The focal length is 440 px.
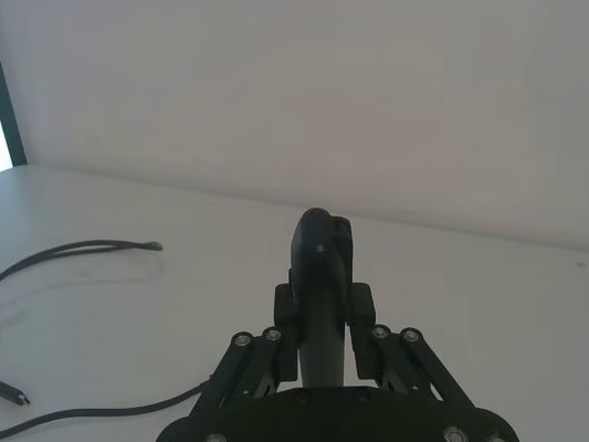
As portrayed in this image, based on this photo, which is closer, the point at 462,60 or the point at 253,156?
the point at 462,60

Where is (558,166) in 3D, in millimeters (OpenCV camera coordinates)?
(319, -66, 511)

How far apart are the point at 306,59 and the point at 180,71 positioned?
195 mm

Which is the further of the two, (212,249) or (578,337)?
(212,249)

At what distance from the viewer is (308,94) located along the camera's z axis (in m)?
0.58

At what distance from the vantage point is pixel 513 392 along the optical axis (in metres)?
0.33

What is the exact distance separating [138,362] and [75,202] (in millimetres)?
358

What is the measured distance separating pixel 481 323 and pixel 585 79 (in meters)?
0.30

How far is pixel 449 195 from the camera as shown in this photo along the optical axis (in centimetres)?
57.4

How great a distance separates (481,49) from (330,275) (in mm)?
445

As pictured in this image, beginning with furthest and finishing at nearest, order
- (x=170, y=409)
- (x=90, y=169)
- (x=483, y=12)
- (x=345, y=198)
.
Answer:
(x=90, y=169) > (x=345, y=198) > (x=483, y=12) > (x=170, y=409)

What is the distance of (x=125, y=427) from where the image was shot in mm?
303

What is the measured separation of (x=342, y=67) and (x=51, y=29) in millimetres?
471

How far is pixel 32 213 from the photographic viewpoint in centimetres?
58.6

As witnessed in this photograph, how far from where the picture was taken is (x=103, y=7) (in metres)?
0.62

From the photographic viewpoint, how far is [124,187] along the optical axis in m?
0.68

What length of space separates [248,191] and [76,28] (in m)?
0.36

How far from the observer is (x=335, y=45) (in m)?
0.54

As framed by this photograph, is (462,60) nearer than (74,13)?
Yes

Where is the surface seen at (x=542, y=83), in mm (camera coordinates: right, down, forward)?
(282, -157, 478)

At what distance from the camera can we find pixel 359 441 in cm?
10.3

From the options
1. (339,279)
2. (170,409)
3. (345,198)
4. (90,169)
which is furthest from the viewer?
(90,169)

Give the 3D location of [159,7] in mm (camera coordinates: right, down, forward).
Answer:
(-188, -298, 595)
